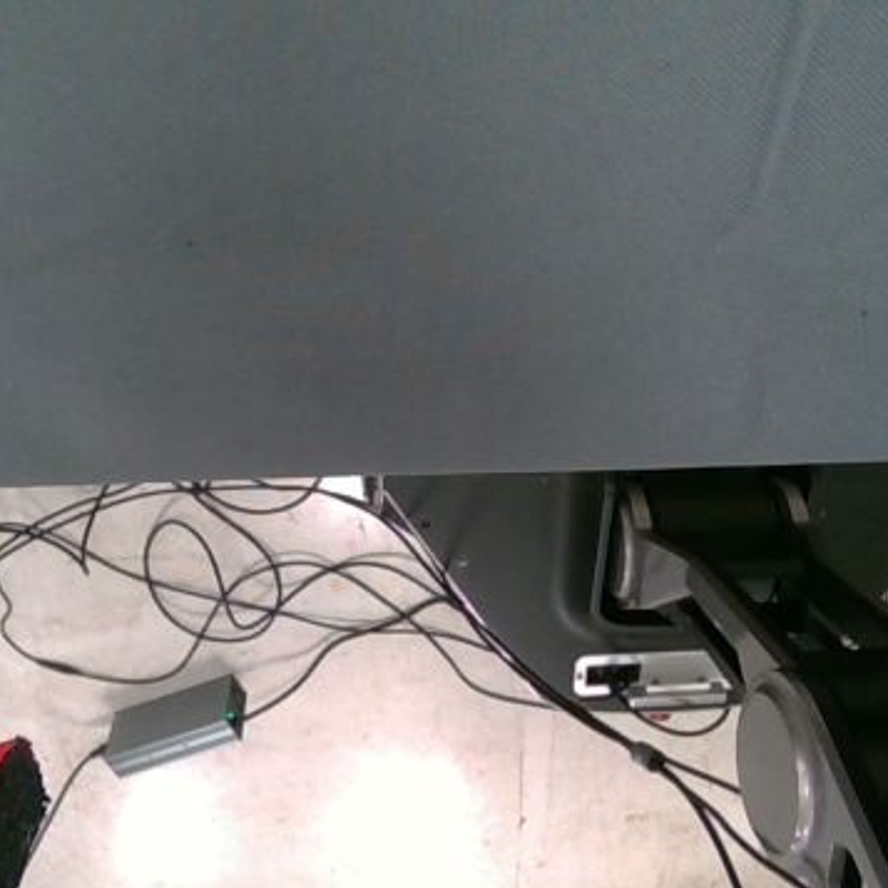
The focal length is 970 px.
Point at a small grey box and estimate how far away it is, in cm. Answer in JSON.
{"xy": [180, 725], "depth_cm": 142.4}
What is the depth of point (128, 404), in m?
0.236
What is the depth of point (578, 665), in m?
1.046
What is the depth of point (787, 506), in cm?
88.7
